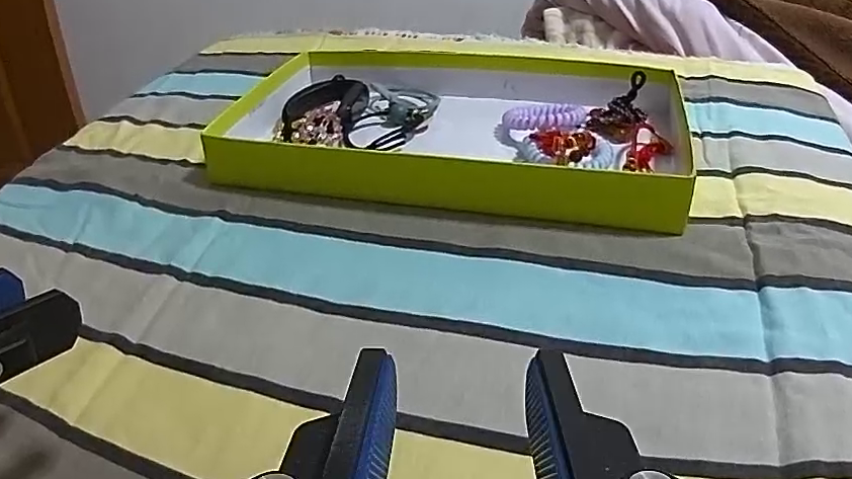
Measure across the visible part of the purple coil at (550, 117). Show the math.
Actual span ≈ 5.4 cm
Endpoints: (503, 117), (587, 117)
Span in pixels = 587 − 503 = 84 px
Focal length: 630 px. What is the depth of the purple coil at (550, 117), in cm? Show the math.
Distance = focal length × actual span / span in pixels = 630 × 5.4 / 84 = 40.5 cm
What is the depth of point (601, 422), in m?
0.10
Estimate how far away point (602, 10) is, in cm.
75.2
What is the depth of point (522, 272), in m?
0.29
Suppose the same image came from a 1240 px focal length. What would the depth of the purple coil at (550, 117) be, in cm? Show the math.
Distance = focal length × actual span / span in pixels = 1240 × 5.4 / 84 = 79.7 cm
